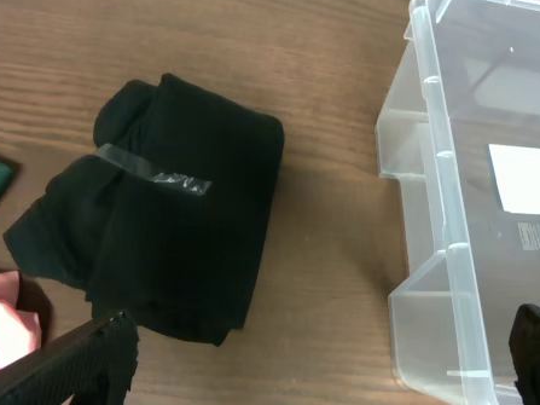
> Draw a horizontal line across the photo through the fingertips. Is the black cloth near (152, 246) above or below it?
above
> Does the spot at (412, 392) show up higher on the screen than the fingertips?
no
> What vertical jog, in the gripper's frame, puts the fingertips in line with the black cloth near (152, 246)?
66 millimetres down
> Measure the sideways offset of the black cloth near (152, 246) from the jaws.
100 millimetres left
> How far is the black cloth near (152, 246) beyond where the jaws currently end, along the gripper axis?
130 millimetres
